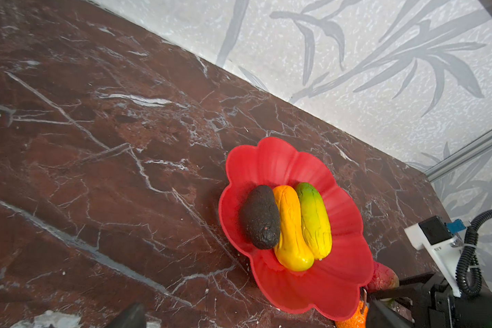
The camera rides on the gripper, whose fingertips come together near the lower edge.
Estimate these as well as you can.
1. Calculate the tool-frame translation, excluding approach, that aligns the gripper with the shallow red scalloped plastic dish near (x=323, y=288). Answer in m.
The gripper should go 0.094 m to the right and 0.168 m down.
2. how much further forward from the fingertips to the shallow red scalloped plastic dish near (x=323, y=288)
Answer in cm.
Still 15.6 cm.
